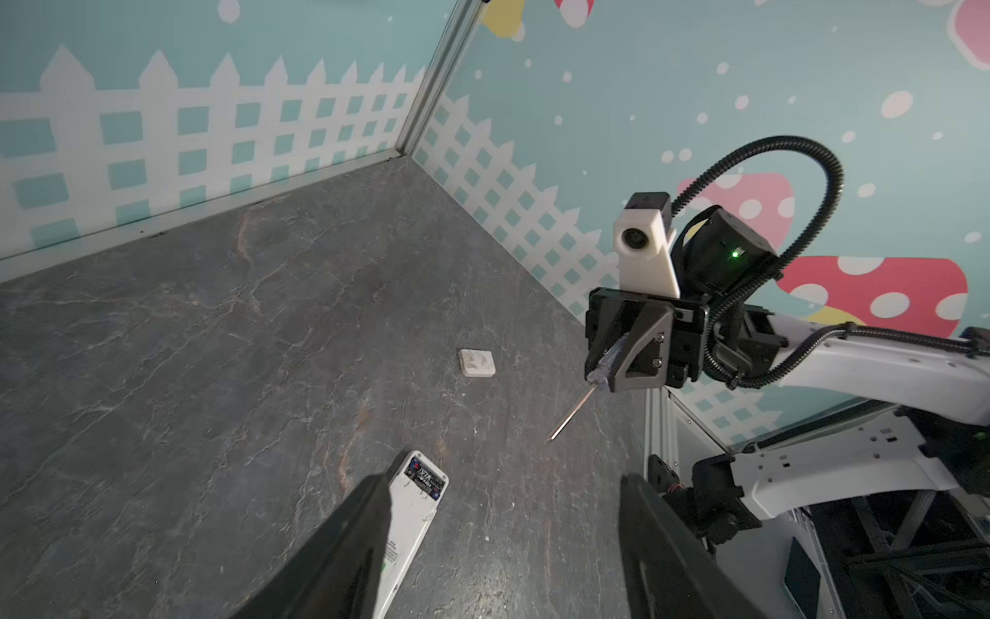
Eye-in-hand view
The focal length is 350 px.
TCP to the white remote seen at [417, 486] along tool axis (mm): 182
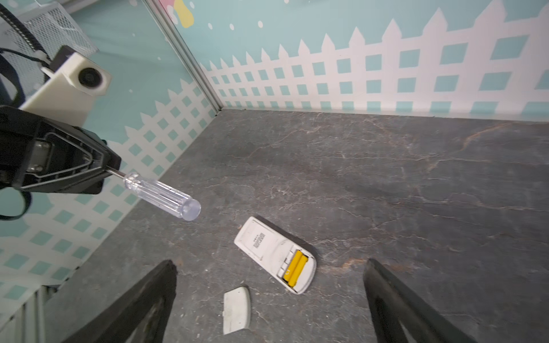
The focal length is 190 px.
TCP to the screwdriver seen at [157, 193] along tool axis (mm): 66
